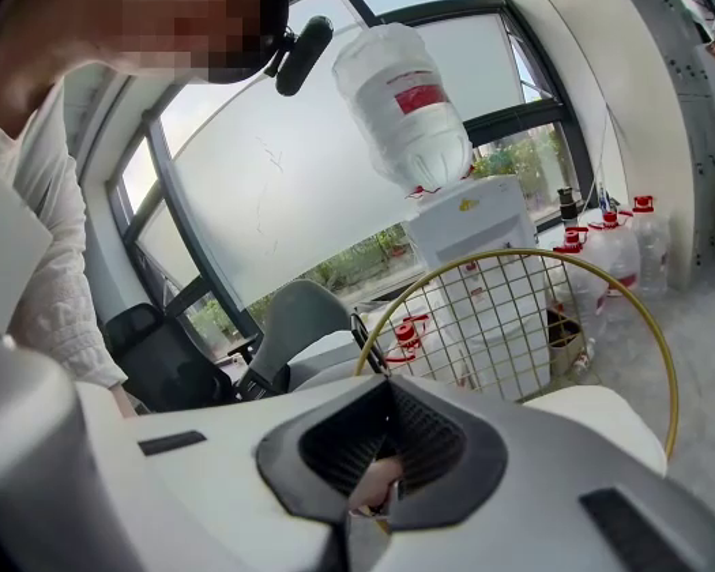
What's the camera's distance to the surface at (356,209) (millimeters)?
1109 millimeters from the camera.

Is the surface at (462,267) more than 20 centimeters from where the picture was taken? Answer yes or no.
Yes

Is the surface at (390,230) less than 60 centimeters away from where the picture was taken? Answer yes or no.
No

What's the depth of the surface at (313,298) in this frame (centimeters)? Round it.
Roughly 84 centimeters from the viewpoint.

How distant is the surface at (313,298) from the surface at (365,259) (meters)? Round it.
They're about 0.51 meters apart.

